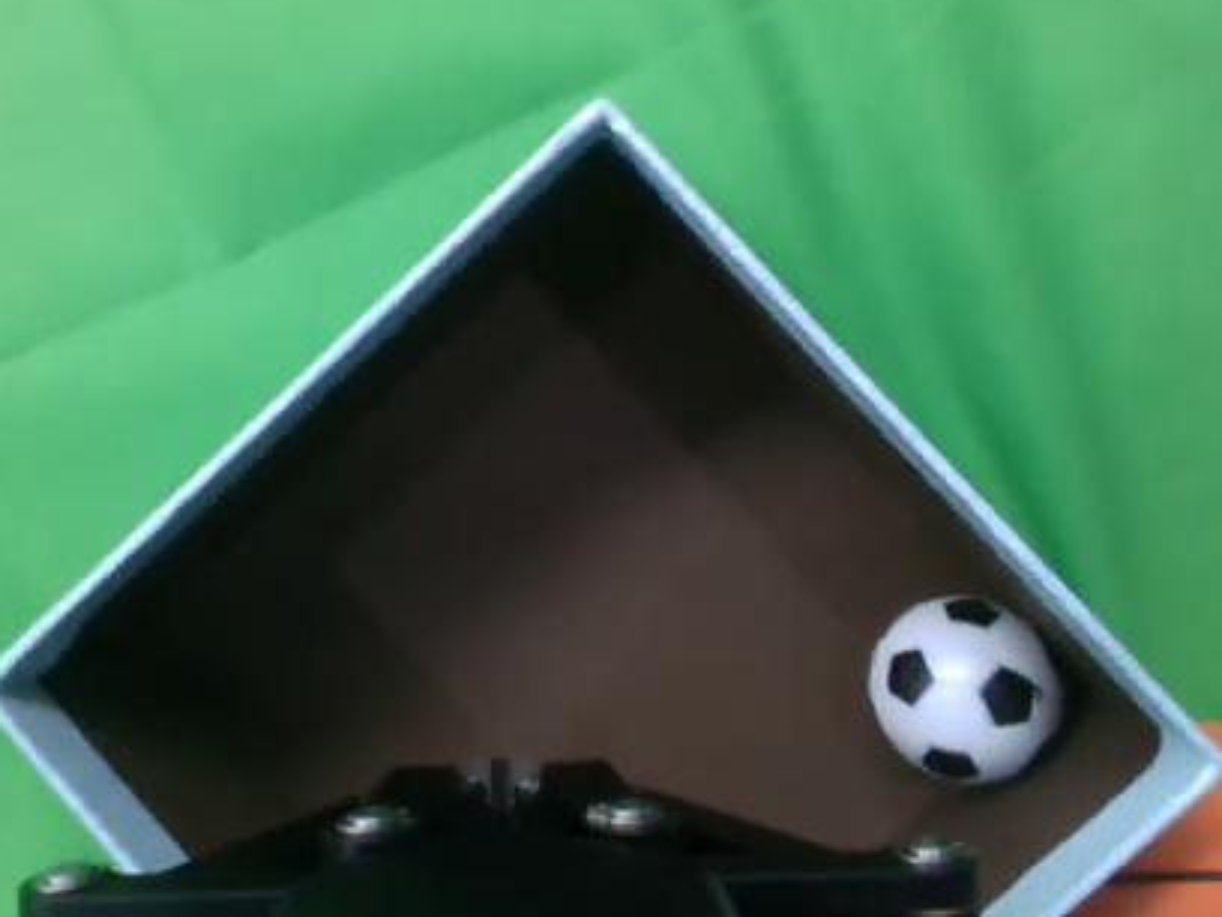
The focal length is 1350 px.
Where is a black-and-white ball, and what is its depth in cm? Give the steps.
Position in the image: (965, 687)
Opposite edges: (902, 752), (1027, 627)
Size in the image = √((1027 - 902)² + (752 - 627)²) = 177 px
True size ≈ 3.3 cm
Depth = focal length × true size / size in the image = 1350 × 3.3 / 177 = 25.2 cm
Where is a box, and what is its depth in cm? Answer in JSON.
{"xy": [564, 537], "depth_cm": 29.0}
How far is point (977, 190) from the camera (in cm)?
28.5
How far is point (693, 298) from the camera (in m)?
0.288
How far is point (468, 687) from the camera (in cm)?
29.3
